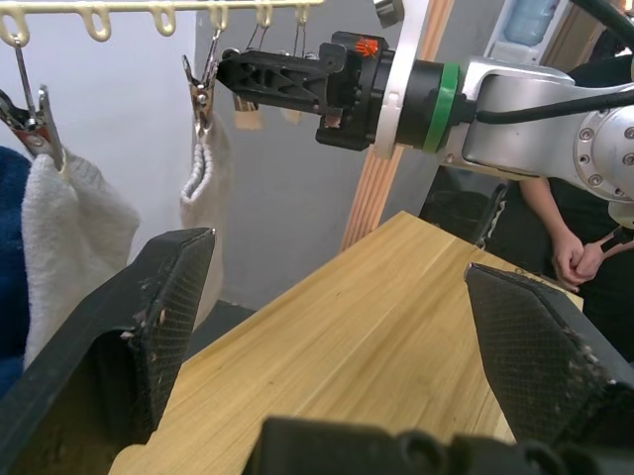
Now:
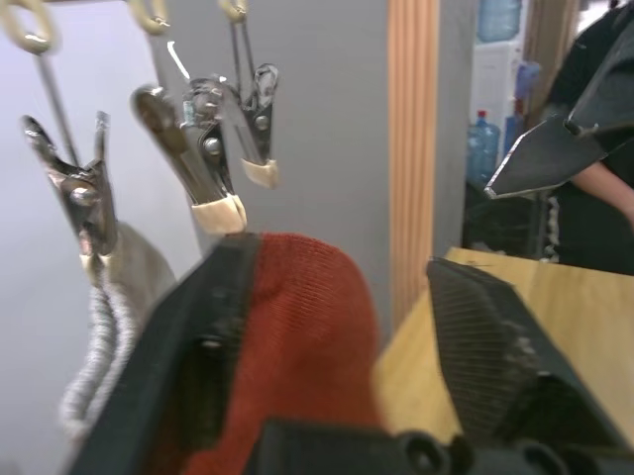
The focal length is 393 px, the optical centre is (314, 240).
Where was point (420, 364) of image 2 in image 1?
[349, 273]
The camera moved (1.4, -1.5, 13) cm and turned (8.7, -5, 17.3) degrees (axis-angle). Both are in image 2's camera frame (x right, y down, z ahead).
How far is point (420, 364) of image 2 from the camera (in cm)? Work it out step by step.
Same point in image 1: (349, 273)
Lens distortion: small
Corrected for the turn = (349, 273) rotated by (-8.7, 5, -17.3) degrees = (402, 317)
Disparity in y = 317 - 364 = -47 px
Pixels from centre = 317 - 240 = 77 px
Depth = (focal length * move down - pixels from centre * move ahead) / disparity = (393 * (-1.5) - 77 * 13) / (-47) = (-589.5 - 1001) / (-47) = -1590.5 / (-47) = 33.8 cm
